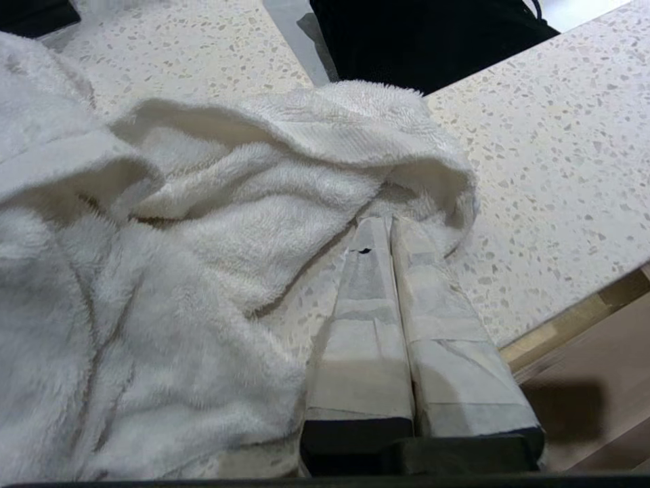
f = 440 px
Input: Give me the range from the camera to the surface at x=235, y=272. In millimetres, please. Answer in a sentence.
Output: It's roughly 179 mm from the lens.
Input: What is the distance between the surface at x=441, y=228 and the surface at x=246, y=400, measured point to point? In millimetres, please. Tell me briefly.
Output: approx 107 mm
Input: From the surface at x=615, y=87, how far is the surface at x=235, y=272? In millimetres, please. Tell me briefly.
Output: Roughly 217 mm in a straight line.
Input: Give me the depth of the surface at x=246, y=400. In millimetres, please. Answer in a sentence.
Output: It's about 165 mm away.
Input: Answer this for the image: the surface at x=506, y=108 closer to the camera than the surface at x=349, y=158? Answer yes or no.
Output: no
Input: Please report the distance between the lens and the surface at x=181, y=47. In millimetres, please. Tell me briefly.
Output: About 254 mm from the camera.
